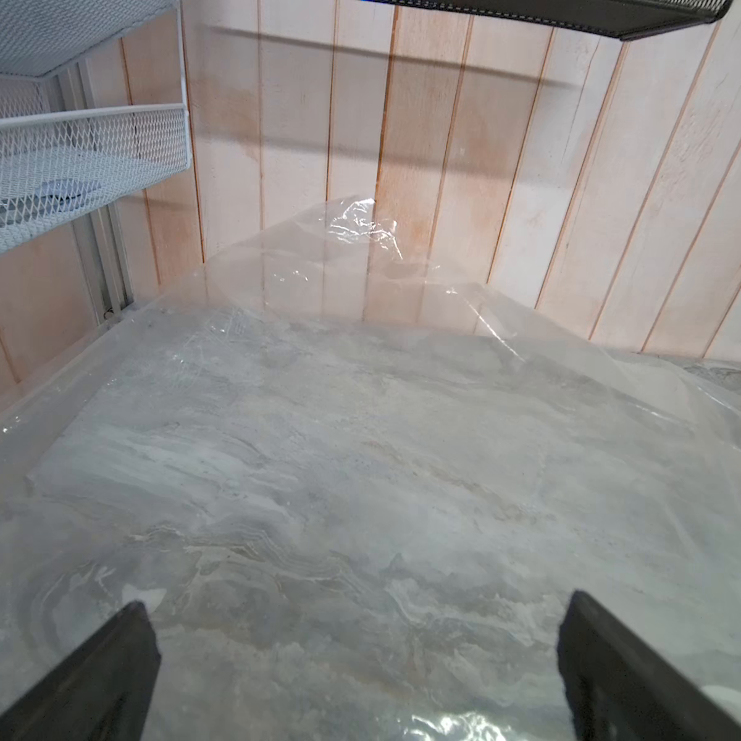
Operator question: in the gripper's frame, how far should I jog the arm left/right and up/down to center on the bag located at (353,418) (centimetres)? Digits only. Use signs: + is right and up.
(-0.4, -8.5)
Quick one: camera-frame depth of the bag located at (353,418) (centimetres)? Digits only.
32.5
